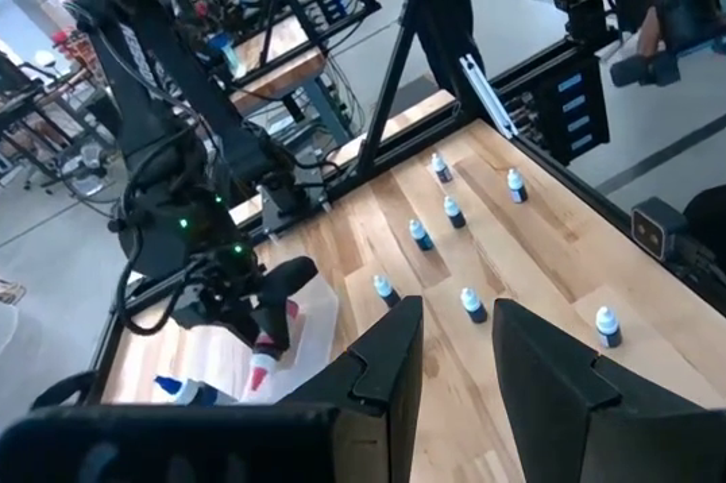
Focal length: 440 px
Question: Which side of the fingers is the white cap at column 606, row 321 on, and how far over (metres)?
Answer: right 0.149

Question: End effector frame, image vertical: up or down toward the white cap at column 606, row 321?
Answer: down

Question: If we only count the gripper's forward direction, how far is the white cap at column 606, row 321 from the fingertips (metres)? Leave out the unit.
Answer: 0.243

